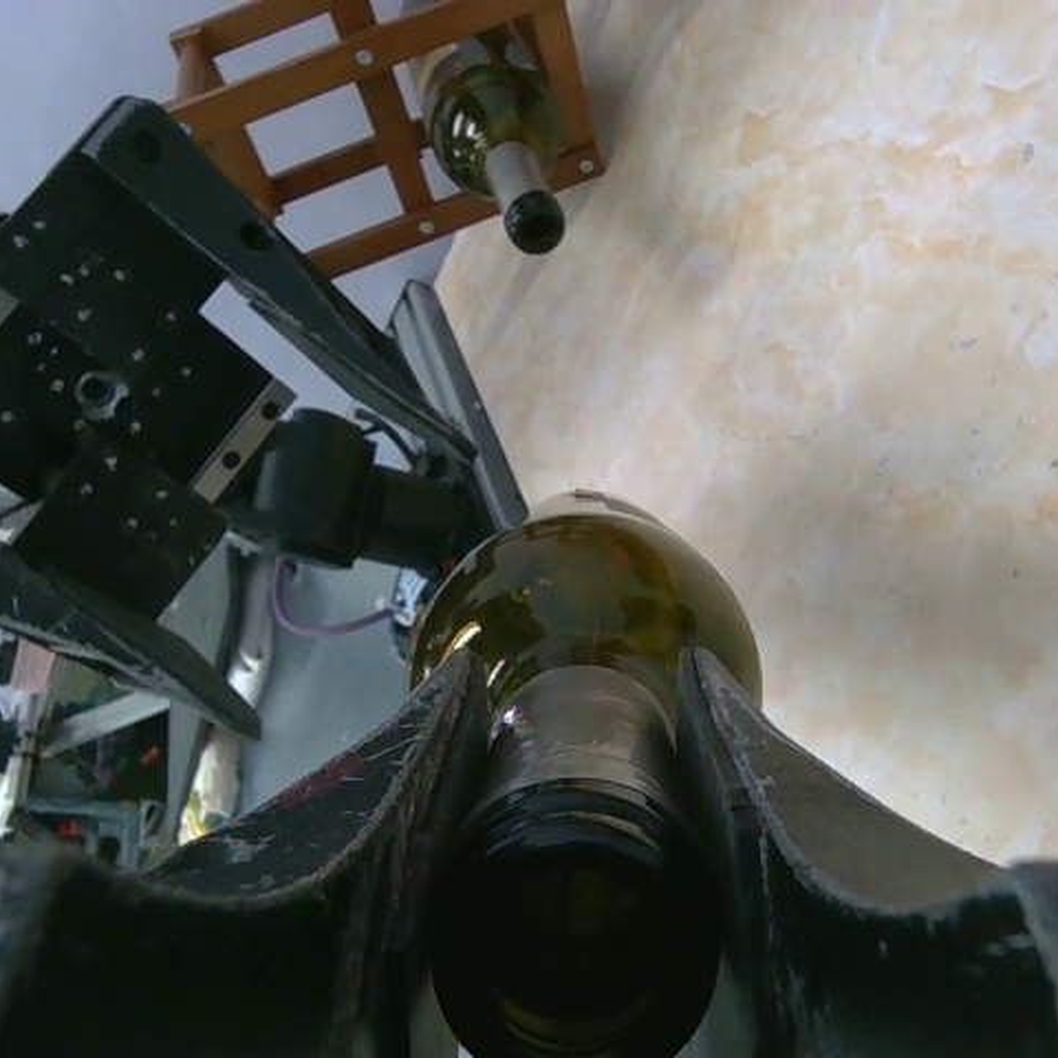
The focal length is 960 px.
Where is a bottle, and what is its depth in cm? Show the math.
Position in the image: (490, 111)
Edges: (444, 168), (560, 125)
Size in pixels = √((560 - 444)² + (168 - 125)²) = 124 px
Real size ≈ 6.9 cm
Distance = focal length · real size / size in pixels = 960 · 6.9 / 124 = 53.4 cm
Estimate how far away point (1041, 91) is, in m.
0.329
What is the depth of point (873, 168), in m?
0.391
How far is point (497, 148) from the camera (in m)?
0.492
